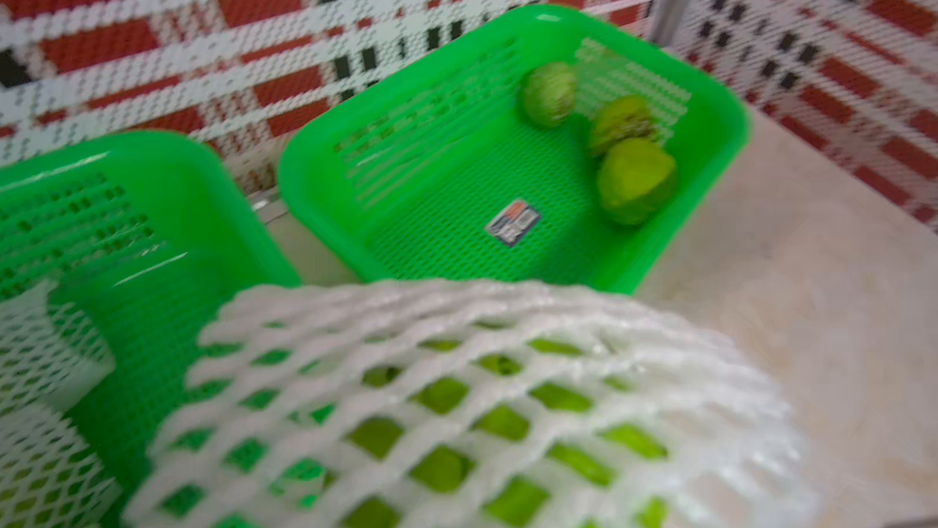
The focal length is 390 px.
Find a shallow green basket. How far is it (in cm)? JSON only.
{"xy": [409, 166], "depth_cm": 38.1}
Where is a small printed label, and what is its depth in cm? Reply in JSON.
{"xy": [517, 219], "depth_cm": 39.4}
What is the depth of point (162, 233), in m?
0.328
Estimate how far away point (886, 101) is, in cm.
46.7
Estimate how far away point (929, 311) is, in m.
0.392
